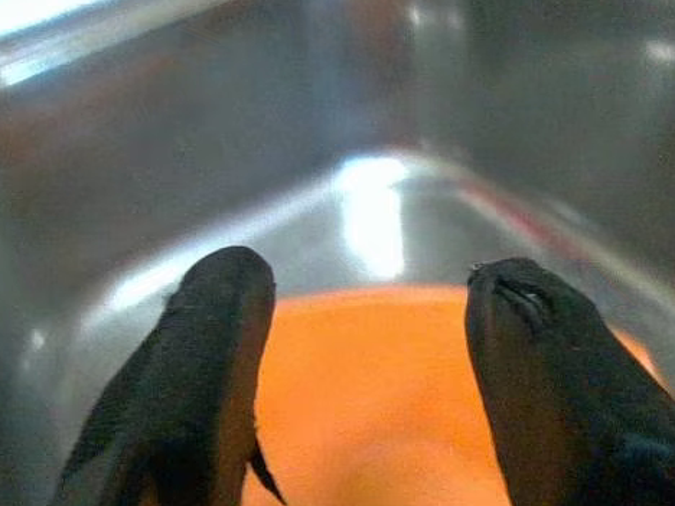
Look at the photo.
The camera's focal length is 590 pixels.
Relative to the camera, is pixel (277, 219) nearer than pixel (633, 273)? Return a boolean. false
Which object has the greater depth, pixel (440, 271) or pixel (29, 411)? Pixel (440, 271) is more distant.
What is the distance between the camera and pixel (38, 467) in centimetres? Close to 26.2 centimetres.
